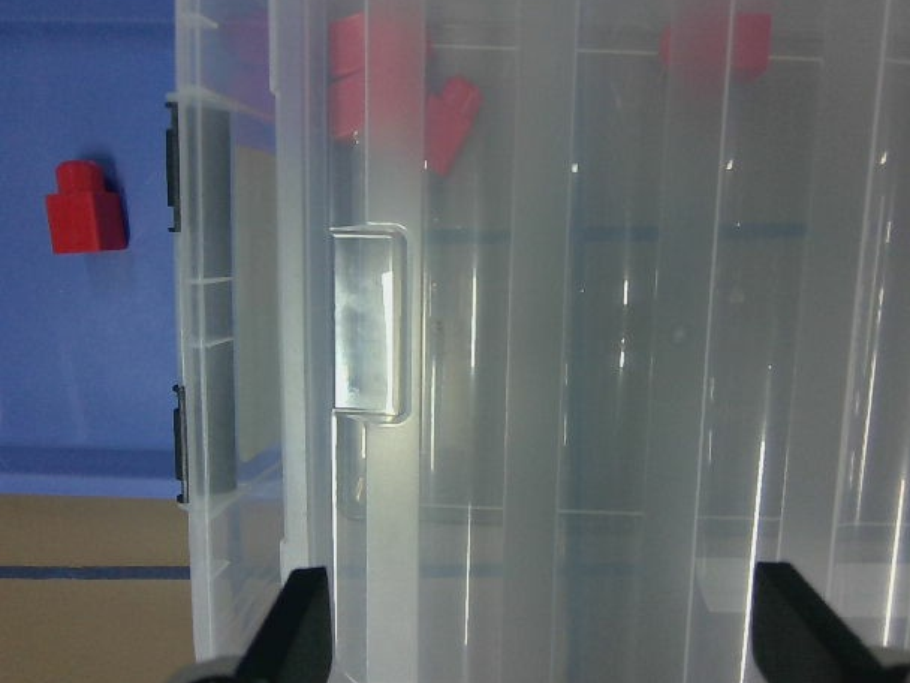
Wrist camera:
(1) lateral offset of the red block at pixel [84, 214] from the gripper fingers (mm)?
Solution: That's 262 millimeters left.
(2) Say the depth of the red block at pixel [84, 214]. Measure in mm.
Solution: 430 millimeters, roughly.
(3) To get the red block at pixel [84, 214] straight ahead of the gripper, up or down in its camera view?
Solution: Move the hand up.
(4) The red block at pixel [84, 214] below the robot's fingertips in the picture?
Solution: No.
